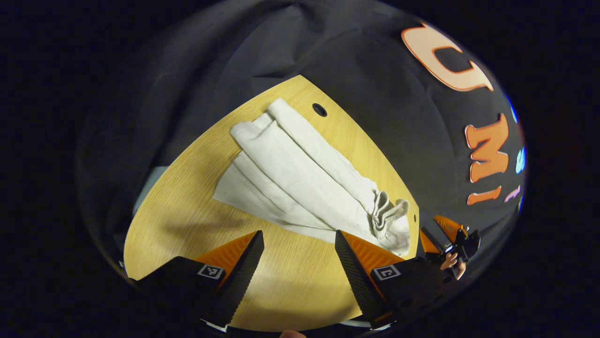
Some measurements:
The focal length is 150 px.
### Give me the depth of the spot at column 409, row 148.
1: 102.4 cm
2: 51.1 cm
2

### Is the spot at column 251, row 79 at less than 20 cm from the camera?
1: Yes
2: No
2

### Camera distance of the spot at column 246, row 276?
1: 7.8 cm
2: 2.8 cm
3: 4.6 cm
1

### does the camera sit more than 100 cm from the spot at column 377, row 107
1: Yes
2: No
2

### Estimate the distance from the camera to the spot at column 197, row 98.
1: 42.7 cm
2: 73.2 cm
1

